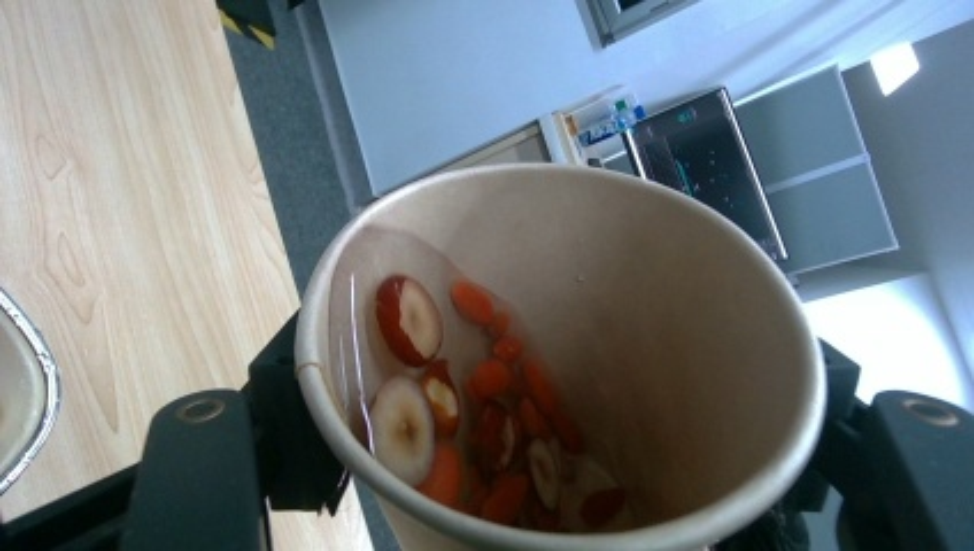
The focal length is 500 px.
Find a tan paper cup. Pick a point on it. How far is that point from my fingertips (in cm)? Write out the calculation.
Where the fingertips would meet: pixel (524, 304), depth ≈ 11.2 cm
Tan paper cup: pixel (653, 301), depth ≈ 10.5 cm
Forward = object depth - fingertip depth = 10.5 - 11.2 = -0.7 cm
Right of the fingertips ≈ 2.7 cm
Down from the fingertips ≈ -0.1 cm
Straight-line distance = √(forward² + right² + down²) = √((-0.7)² + 2.7² + (-0.1)²) = 2.8 cm
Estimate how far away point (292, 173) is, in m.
1.457
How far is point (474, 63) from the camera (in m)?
1.493
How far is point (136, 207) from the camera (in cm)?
37.3
